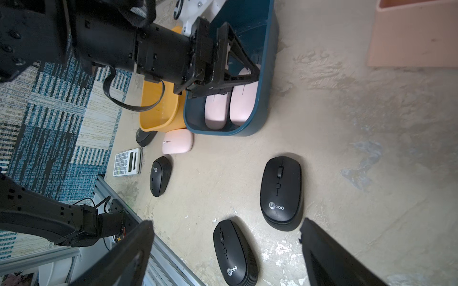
(1) Should the photographer's focus distance for the white logo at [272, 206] be set farther or nearer compared with that for the black oval mouse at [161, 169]?
Solution: nearer
(2) To tow the black oval mouse over to the white logo, which way should the robot drag it, right or left?
Solution: right
(3) Which of the white logo or the black oval mouse could be slid left, as the camera sees it, without getting any closer to the other?
Solution: the black oval mouse
(4) Someone says the black oval mouse is farther from the camera than the white logo. Are they right?
Solution: yes
